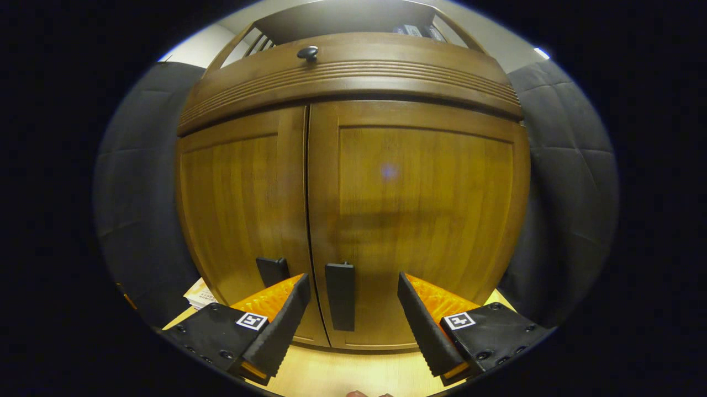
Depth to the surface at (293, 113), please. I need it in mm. About 151 mm.
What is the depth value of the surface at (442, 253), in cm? About 17.9 cm.
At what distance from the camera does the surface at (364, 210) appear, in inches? About 6.8 in.
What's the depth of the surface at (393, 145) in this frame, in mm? About 155 mm.
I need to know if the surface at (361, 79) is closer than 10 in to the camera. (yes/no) Yes.
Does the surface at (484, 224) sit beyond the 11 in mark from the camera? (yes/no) No.
